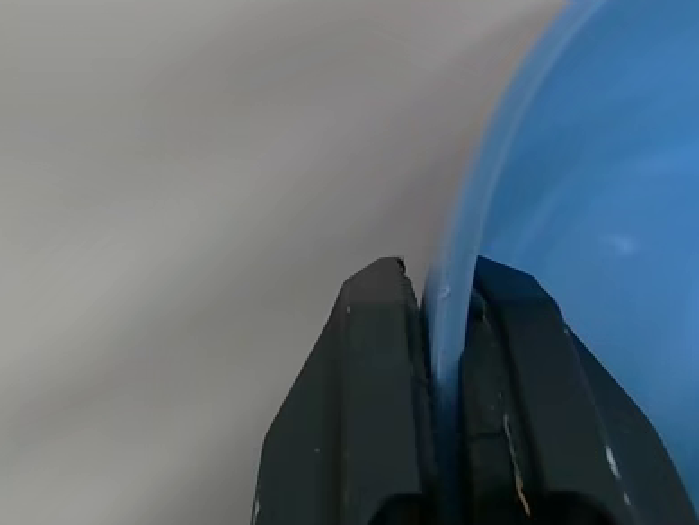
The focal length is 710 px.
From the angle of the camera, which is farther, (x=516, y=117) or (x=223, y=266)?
(x=223, y=266)

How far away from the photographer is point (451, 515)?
6.8 centimetres

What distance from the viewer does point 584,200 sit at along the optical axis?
12.0 cm

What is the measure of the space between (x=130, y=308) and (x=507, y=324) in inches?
3.24

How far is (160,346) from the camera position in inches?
5.14

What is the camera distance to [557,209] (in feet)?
0.39

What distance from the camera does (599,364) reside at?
7.0cm

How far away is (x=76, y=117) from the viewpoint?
0.454 feet

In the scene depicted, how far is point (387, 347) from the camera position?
70 mm

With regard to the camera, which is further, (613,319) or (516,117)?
(613,319)

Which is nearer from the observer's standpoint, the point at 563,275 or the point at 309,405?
the point at 309,405

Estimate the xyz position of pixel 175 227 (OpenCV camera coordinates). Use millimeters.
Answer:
(-34, -7, 138)

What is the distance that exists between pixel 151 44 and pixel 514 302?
0.345ft

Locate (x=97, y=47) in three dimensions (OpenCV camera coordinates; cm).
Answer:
(-5.2, -4.4, 14.3)

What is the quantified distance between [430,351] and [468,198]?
0.02 metres

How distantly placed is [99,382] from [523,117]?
0.09m

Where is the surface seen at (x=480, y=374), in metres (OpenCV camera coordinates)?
(0.013, 0.011, 0.070)

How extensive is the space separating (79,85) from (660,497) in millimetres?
125

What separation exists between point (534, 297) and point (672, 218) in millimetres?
66

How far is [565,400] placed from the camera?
6.6 cm

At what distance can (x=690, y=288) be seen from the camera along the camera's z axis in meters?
0.13
